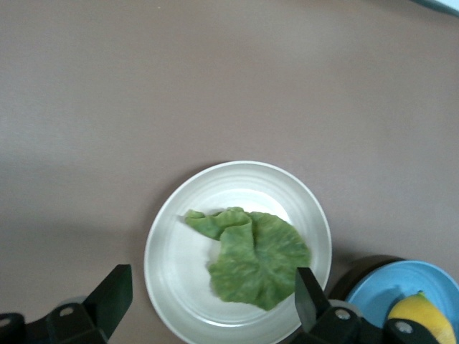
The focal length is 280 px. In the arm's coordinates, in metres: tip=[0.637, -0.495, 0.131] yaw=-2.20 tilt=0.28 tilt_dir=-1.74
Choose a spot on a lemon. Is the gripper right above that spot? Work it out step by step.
Lemon: pixel (414, 307)
Spot straight below the gripper: (191, 239)
Error right in the picture ≈ 0.258 m
Error up in the picture ≈ -0.094 m
Picture right, in the arm's axes = (cos(yaw), sin(yaw)) = (cos(-2.20), sin(-2.20)) = (-0.589, -0.808)
Picture up, in the arm's axes = (-sin(yaw), cos(yaw)) = (0.808, -0.589)
Move = error right × picture right + error up × picture up = 0.258 × (-0.589, -0.808) + (-0.094) × (0.808, -0.589) = (-0.228, -0.153) m
New position = tip + move = (0.637, -0.495) + (-0.228, -0.153) = (0.409, -0.648) m
Length of the move = √((-0.228)² + (-0.153)²) = 0.275 m
Lined up (within 0.02 m)? 0.275 ≥ 0.02, so no
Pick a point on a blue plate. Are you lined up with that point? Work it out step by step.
Blue plate: pixel (399, 279)
Spot straight below the gripper: (191, 239)
Error right in the picture ≈ 0.256 m
Error up in the picture ≈ -0.067 m
Picture right, in the arm's axes = (cos(yaw), sin(yaw)) = (cos(-2.20), sin(-2.20)) = (-0.589, -0.808)
Picture up, in the arm's axes = (-sin(yaw), cos(yaw)) = (0.808, -0.589)
Move = error right × picture right + error up × picture up = 0.256 × (-0.589, -0.808) + (-0.067) × (0.808, -0.589) = (-0.205, -0.167) m
New position = tip + move = (0.637, -0.495) + (-0.205, -0.167) = (0.432, -0.662) m
Length of the move = √((-0.205)² + (-0.167)²) = 0.264 m
Lined up (within 0.02 m)? 0.264 ≥ 0.02, so no
